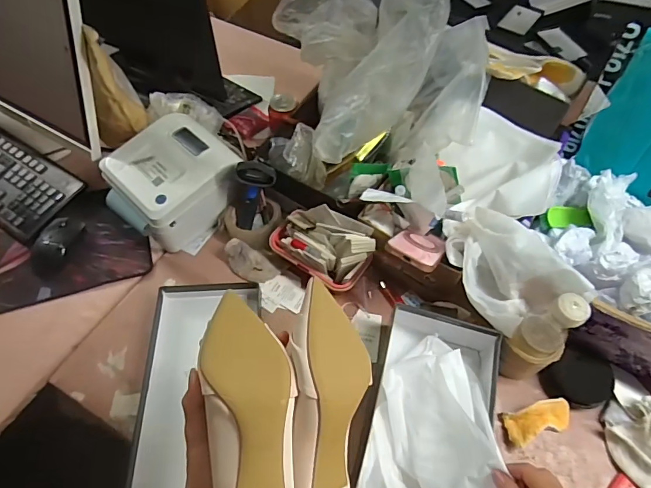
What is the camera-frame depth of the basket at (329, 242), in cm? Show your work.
Edges: (287, 216), (366, 269)
True span parallel to the image plane ≈ 15.7 cm
Span in the image = √((366 - 287)² + (269 - 216)²) = 95 px
Focal length ≈ 420 px
Depth = focal length × true span / span in the image = 420 × 15.7 / 95 = 69.4 cm
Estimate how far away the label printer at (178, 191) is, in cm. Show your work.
Edges: (139, 133), (213, 225)
True span parallel to the image plane ≈ 21.1 cm
Span in the image = √((213 - 139)² + (225 - 133)²) = 118 px
Depth = focal length × true span / span in the image = 420 × 21.1 / 118 = 75.1 cm
